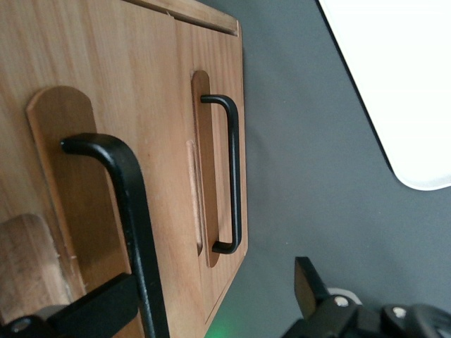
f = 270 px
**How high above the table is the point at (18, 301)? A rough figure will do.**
314 mm

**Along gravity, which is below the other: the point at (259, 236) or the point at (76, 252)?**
the point at (259, 236)

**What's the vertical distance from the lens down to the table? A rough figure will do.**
362 mm

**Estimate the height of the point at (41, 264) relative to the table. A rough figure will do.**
302 mm

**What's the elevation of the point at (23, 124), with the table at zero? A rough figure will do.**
291 mm

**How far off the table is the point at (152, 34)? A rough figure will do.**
193 mm

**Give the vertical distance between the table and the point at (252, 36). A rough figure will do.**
0 mm

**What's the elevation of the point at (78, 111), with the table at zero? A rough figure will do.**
265 mm

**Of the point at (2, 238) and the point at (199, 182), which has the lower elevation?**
the point at (199, 182)

